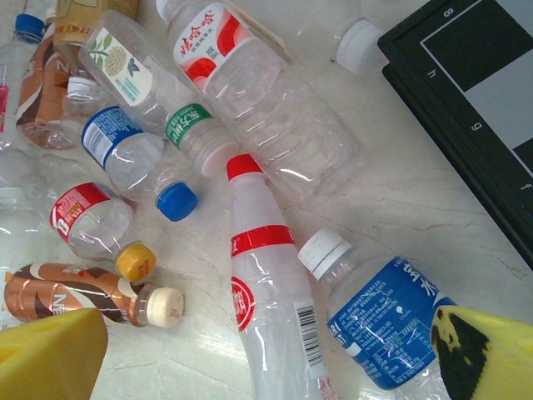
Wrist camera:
the yellow cap seen at (136, 262) width (real) (cm): 2.9
Euclidean distance the brown bottle seen at (43, 291) to the yellow cap seen at (136, 262) (cm): 9.3
the blue cap seen at (176, 202) span across (cm): 3.0
